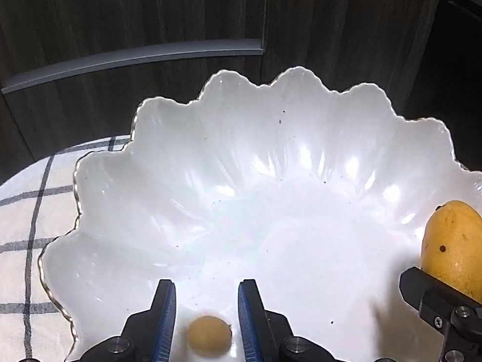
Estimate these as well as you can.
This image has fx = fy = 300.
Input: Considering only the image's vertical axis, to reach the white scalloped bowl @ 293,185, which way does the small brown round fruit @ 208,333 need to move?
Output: Up.
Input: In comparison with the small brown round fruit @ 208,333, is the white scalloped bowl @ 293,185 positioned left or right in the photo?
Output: Right.
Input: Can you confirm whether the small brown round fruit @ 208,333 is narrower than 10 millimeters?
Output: No.
